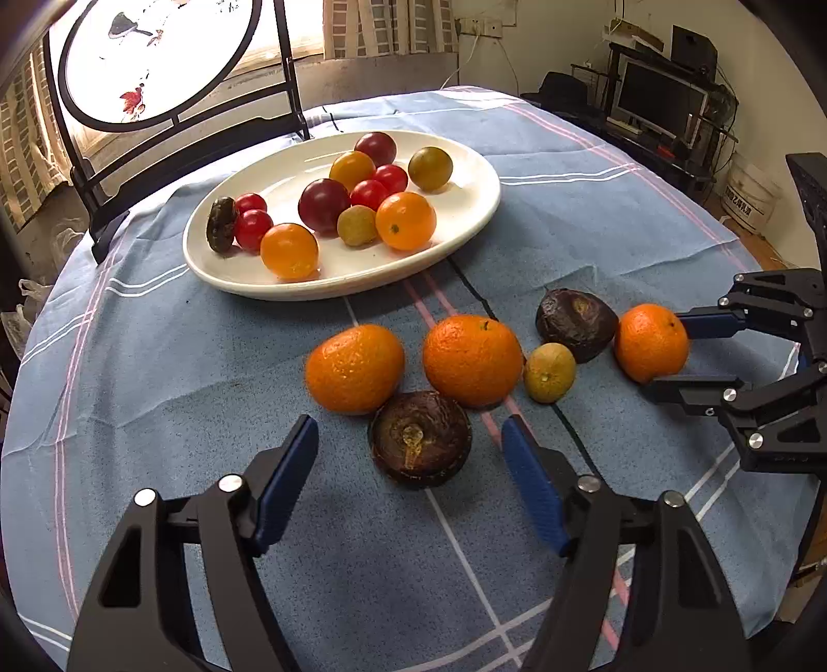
Question: Which way across the photo must the blue cloth at (159, 379) be dragged so that it reaches the white plate at (466, 203)? Answer right or left.
Answer: right

Question: How must the dark brown wrinkled fruit at (420, 432) translate in the camera frame (left/right, up/down, forward/back) to arrive where the blue cloth at (159, 379) is?
Answer: 16.0 cm left / 1.1 cm up / 3.7 cm forward

Question: The white plate at (466, 203) remains still. In the picture, must the blue cloth at (159, 379) travel down or up to get to it?
Answer: up

Question: Seen from the camera, does the blue cloth at (159, 379) appear farther or closer than the white plate at (466, 203)?
Answer: closer

Question: Check this for me: is the dark brown wrinkled fruit at (420, 432) wider than 2 cm?
Answer: yes

